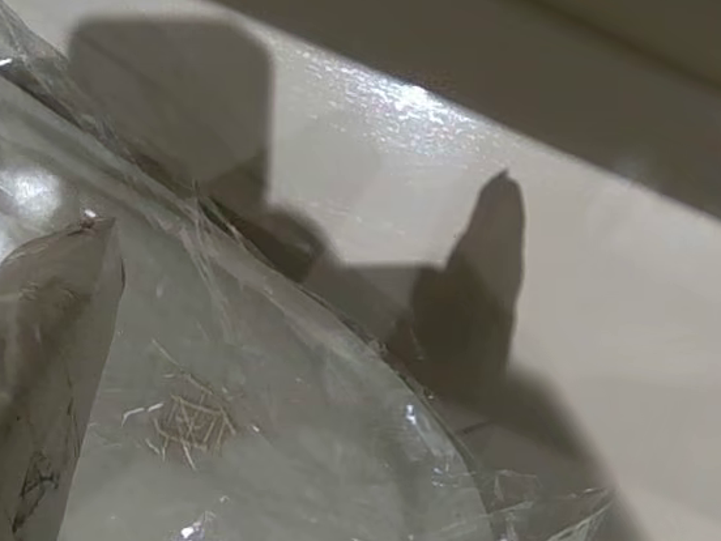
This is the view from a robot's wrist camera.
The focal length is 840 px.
Which object, the surface at column 231, row 137 or the surface at column 503, row 510, has more distance to the camera? Answer: the surface at column 503, row 510
What's the distance from my viewpoint to the surface at column 220, row 119? Use inches. Answer: approximately 7.6 in
Estimate the camera's range to the surface at column 524, row 231. Use inches. Answer: approximately 8.4 in
how far away is the surface at column 515, row 34 from the surface at column 515, row 286
Use inches. Answer: approximately 2.5 in
Depth estimate for the surface at column 515, row 286, please. Use inches. Answer: approximately 8.5 in
